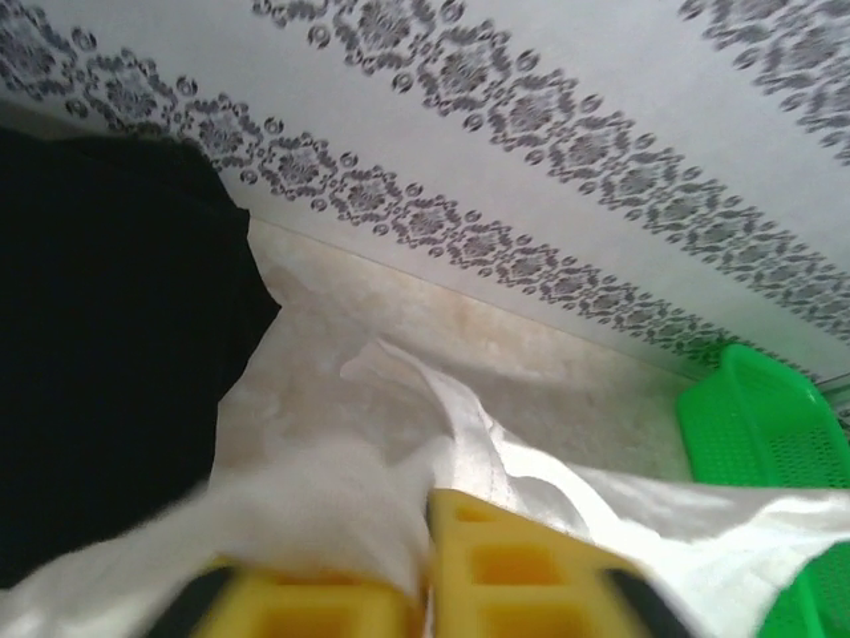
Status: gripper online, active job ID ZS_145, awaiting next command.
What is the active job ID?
ZS_145
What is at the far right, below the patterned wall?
A plastic basket
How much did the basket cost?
I can't tell its price from the photo.
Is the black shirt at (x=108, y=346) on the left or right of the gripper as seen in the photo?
In this image, the black shirt at (x=108, y=346) sits on the gripper's left.
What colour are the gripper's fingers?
The gripper's fingers are yellow.
